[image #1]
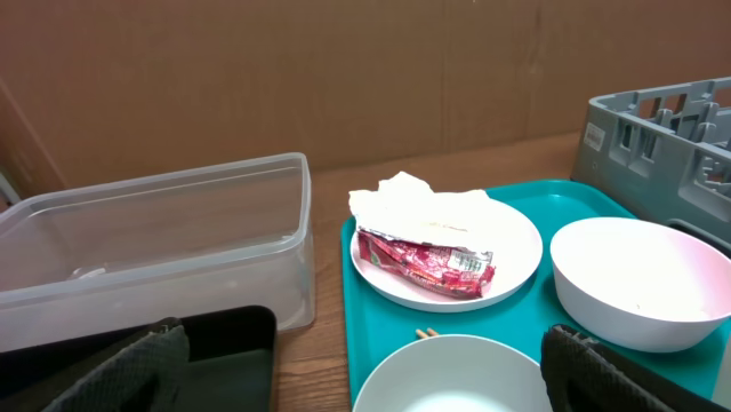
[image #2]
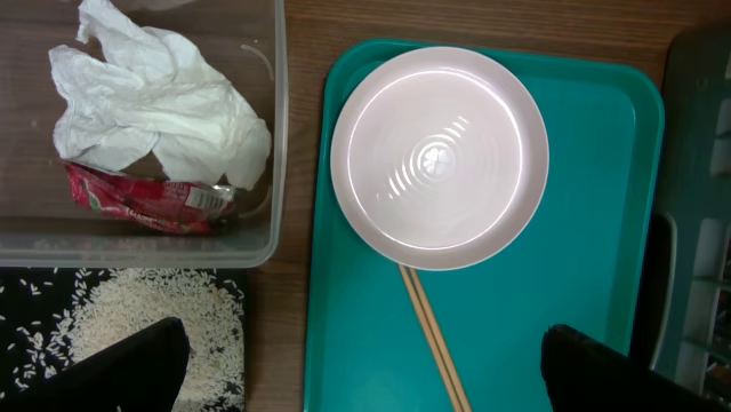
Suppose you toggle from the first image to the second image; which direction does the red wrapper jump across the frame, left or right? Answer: Left.
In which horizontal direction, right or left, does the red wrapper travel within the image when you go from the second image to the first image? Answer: Right.
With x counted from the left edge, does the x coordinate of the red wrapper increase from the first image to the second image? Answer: No.
